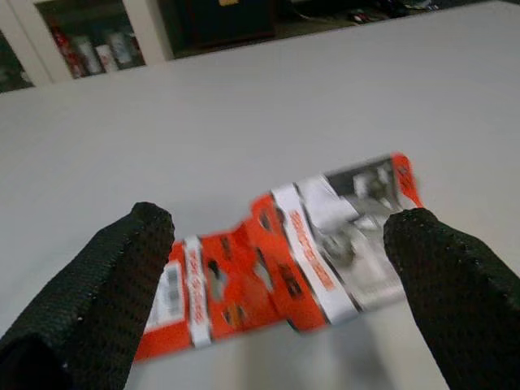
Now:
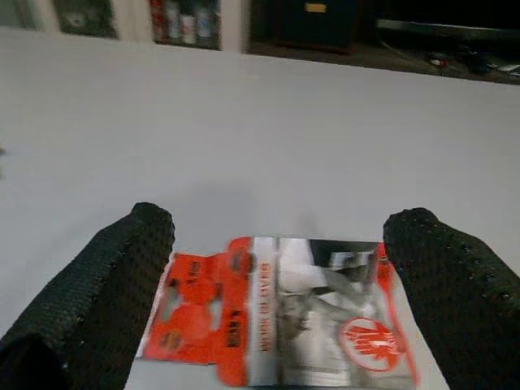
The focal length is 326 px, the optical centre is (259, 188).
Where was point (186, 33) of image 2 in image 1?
[106, 64]
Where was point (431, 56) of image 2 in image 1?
[350, 14]
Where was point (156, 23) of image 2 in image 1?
[70, 62]
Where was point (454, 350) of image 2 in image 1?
on the gripper
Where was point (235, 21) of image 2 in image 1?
[153, 36]
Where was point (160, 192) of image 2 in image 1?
hidden
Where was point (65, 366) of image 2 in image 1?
on the gripper
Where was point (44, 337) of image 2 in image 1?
on the gripper
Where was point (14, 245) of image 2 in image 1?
hidden
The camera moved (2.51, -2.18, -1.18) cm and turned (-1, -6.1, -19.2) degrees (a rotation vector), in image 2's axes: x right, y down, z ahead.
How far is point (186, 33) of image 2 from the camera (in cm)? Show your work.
Match in image 1: (106, 64)
Lens distortion: small
Corrected for the turn = (106, 64) rotated by (1, 6.1, 19.2) degrees = (193, 25)
Disparity in y = 25 - 33 = -8 px, too small to triangulate
Depth by eye ≈ 102.5 cm
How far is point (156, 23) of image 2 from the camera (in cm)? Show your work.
Match in image 1: (70, 62)
Lens distortion: small
Corrected for the turn = (70, 62) rotated by (1, 6.1, 19.2) degrees = (162, 14)
Disparity in y = 14 - 23 = -9 px, too small to triangulate
Depth by eye ≈ 101.9 cm
